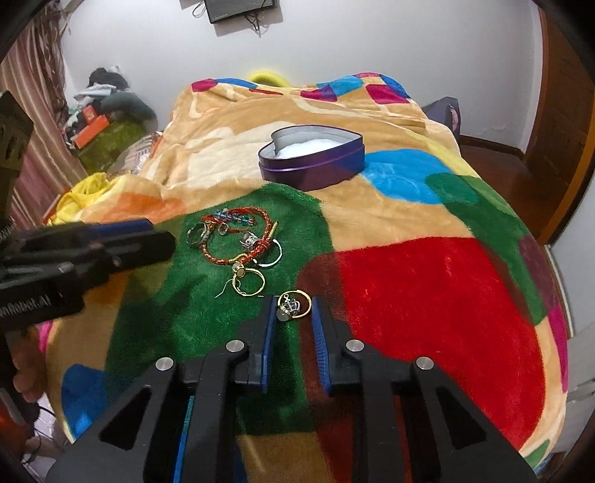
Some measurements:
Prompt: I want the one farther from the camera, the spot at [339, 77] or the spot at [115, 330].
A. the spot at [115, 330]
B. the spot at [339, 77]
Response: B

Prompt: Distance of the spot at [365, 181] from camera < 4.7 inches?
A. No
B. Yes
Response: A

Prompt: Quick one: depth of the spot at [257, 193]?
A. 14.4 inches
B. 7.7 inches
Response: B

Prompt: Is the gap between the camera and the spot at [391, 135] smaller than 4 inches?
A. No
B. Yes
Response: A

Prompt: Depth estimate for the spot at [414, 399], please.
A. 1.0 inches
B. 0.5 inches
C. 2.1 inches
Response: C

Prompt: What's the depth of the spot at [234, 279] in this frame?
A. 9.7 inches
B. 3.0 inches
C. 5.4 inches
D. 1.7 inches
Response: C

